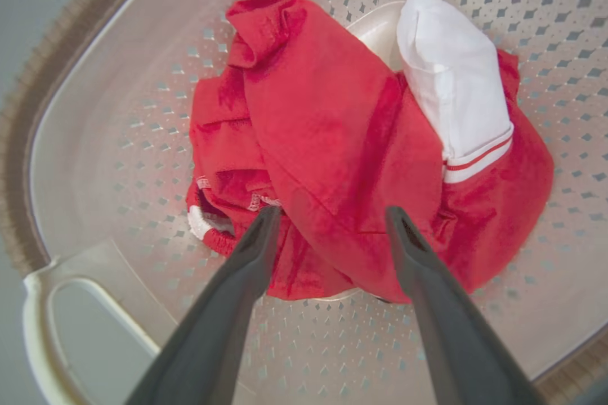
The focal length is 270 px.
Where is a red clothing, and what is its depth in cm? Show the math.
Pixel: (313, 136)
Endpoints: (191, 122), (539, 213)
Apparent size = sqrt((539 - 191)^2 + (213 - 122)^2) = 360 px
True size: about 22.7 cm
Distance from the camera = focal length * true size / apparent size = 270 * 22.7 / 360 = 17.0 cm
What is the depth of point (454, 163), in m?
0.17
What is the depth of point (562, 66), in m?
0.17
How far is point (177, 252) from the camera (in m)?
0.17
